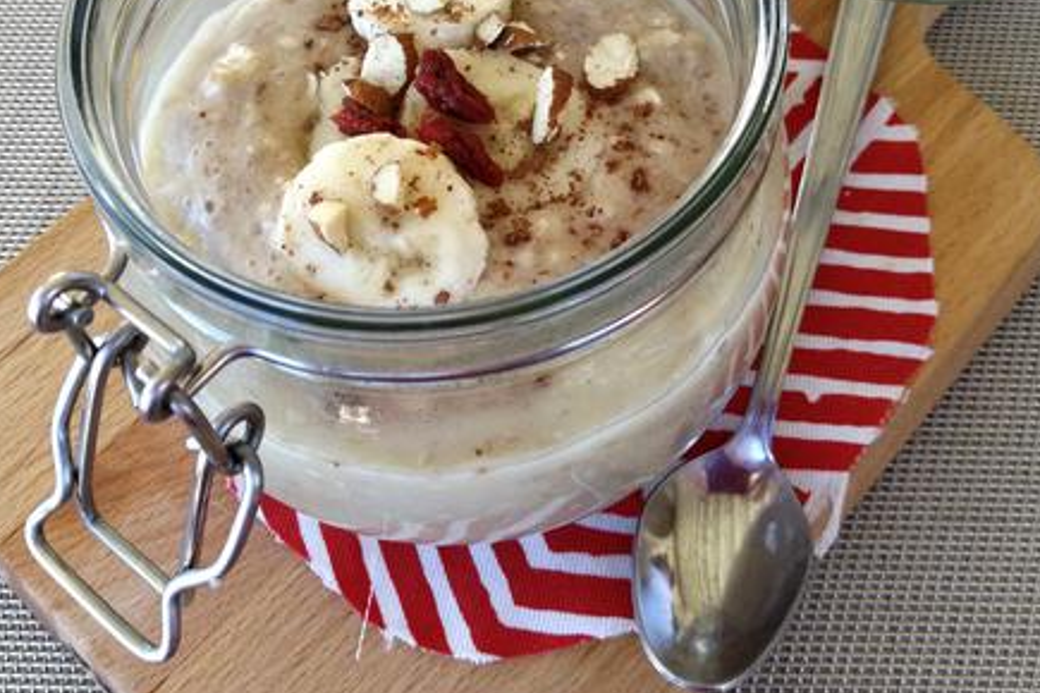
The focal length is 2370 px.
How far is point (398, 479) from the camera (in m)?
0.363
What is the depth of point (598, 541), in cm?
40.1
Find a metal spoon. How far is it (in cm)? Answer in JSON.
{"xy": [739, 486], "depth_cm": 40.2}
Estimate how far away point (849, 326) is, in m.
0.424
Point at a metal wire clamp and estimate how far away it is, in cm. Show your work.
Location: (151, 400)
Edge pixels: (113, 256), (175, 648)
Apparent span = √((175 − 113)² + (648 − 256)²) = 397 px
Real span ≈ 5.6 cm
Depth = focal length × real span ÷ apparent span = 2370 × 5.6 ÷ 397 = 33.4 cm
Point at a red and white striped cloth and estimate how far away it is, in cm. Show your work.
Location: (811, 431)
Edge pixels: (400, 641), (926, 235)
Apparent span = √((926 − 400)² + (641 − 235)²) = 664 px
Real span ≈ 11.4 cm
Depth = focal length × real span ÷ apparent span = 2370 × 11.4 ÷ 664 = 40.7 cm
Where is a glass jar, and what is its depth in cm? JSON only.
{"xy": [443, 366], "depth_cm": 34.4}
